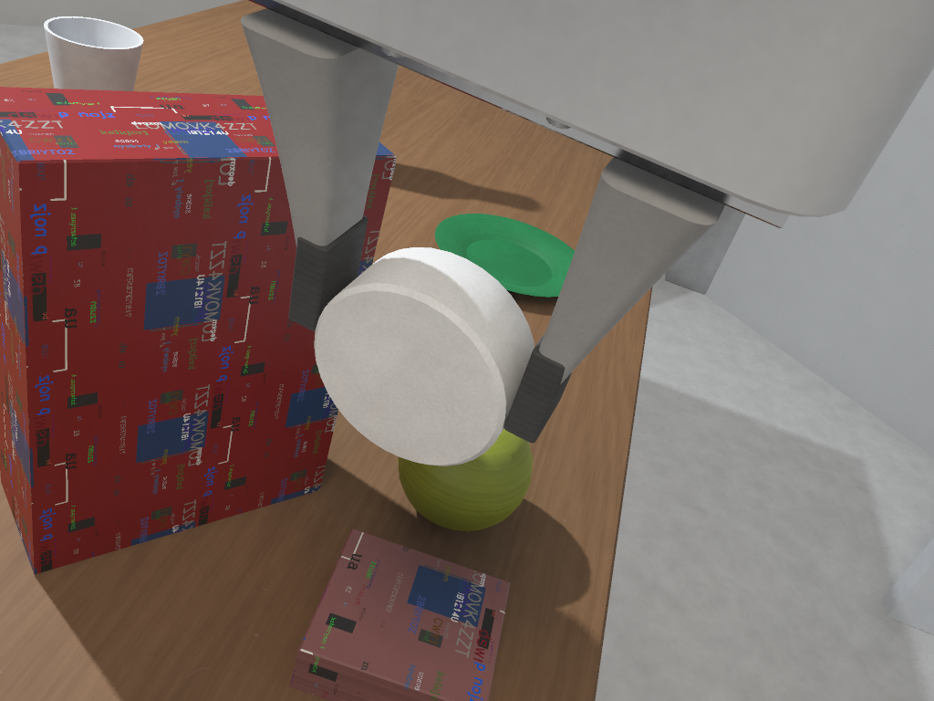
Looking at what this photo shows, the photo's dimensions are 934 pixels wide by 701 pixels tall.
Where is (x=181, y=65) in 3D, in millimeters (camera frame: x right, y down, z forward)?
(-336, -336, 963)

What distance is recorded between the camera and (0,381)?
36.5 cm

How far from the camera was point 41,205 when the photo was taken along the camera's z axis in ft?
0.91

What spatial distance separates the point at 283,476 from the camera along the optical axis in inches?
17.37

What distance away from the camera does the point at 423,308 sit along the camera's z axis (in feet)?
0.60

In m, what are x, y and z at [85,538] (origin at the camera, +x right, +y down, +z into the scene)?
(-0.179, 0.088, 0.382)

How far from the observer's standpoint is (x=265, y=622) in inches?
15.36

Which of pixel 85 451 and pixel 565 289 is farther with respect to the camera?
pixel 85 451

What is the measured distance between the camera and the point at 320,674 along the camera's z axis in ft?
1.17

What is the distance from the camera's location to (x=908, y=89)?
123mm

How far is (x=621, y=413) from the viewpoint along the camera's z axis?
0.61 m

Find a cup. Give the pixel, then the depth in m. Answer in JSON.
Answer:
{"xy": [92, 60], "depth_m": 0.702}

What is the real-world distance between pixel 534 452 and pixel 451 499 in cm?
12.9

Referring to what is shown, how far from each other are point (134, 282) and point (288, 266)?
0.216ft

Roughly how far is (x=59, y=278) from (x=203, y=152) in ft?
0.23

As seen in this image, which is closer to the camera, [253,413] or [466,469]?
[253,413]

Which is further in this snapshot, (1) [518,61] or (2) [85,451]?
(2) [85,451]

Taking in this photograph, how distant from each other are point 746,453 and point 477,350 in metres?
2.14
